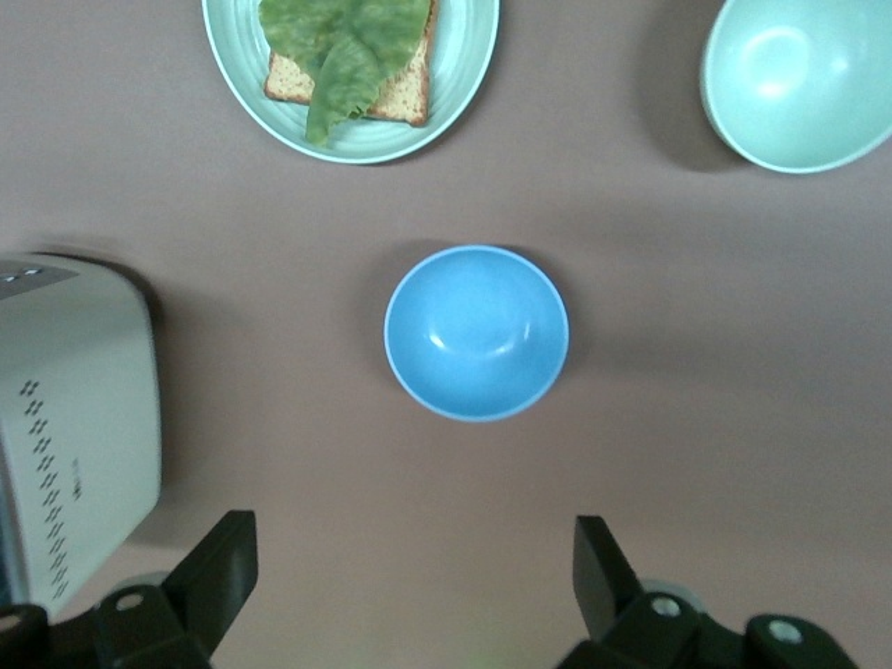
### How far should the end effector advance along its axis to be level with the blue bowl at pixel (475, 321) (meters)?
0.279 metres

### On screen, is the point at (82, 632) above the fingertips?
no

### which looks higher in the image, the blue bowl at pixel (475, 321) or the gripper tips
the blue bowl at pixel (475, 321)

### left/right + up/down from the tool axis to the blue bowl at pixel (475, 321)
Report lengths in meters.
right: 0.030 metres; up: 0.053 metres

